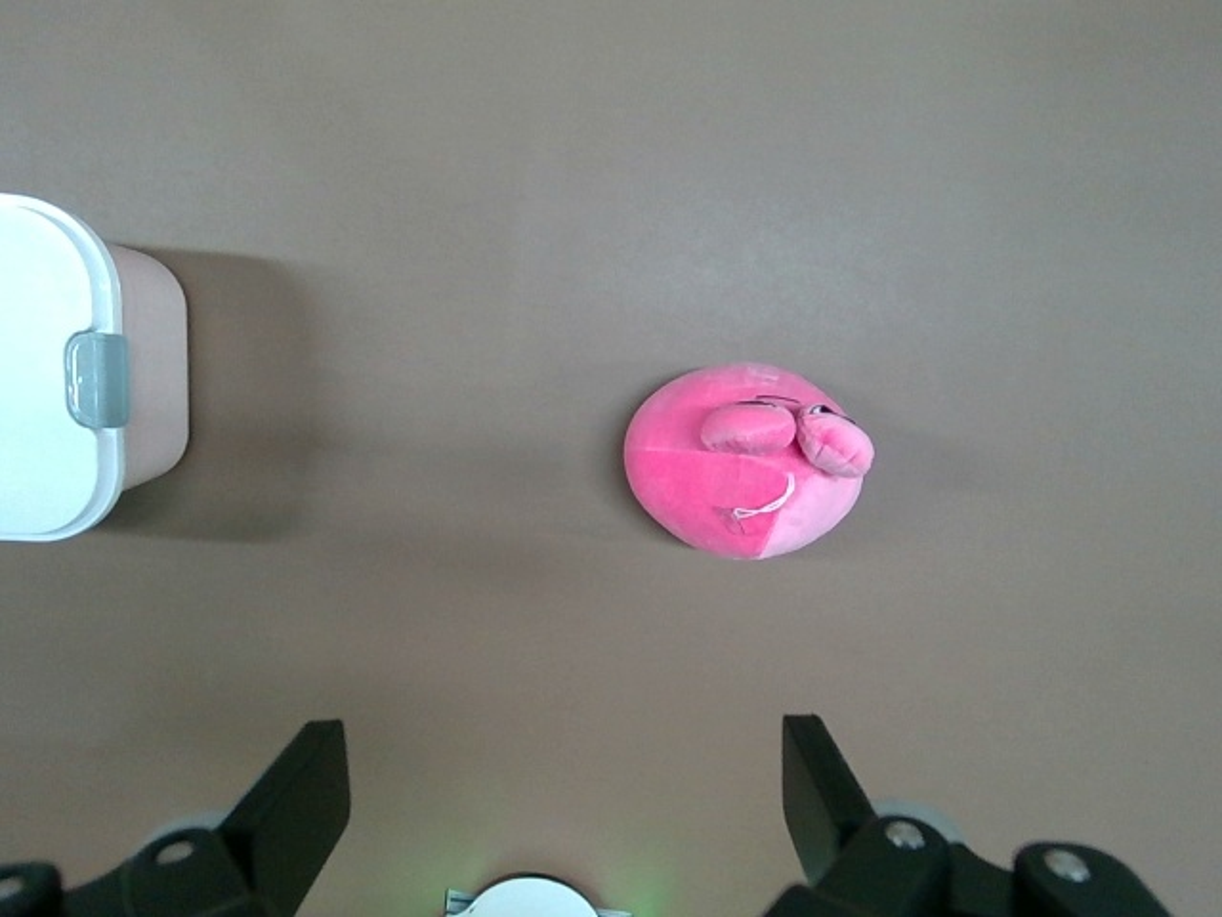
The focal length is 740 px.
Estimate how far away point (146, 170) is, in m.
0.62
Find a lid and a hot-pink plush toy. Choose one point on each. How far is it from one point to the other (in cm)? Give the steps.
Lid: pixel (62, 314), depth ~ 48.7 cm
Hot-pink plush toy: pixel (745, 459), depth ~ 50.8 cm
Gap in the image plane ~ 46.7 cm
Depth gap = 50.8 - 48.7 = 2.1 cm
Total distance = sqrt(gap in the image plane**2 + depth gap**2) = sqrt(46.7**2 + 2.1**2) = 46.7 cm
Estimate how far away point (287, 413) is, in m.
0.66
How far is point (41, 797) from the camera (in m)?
0.72
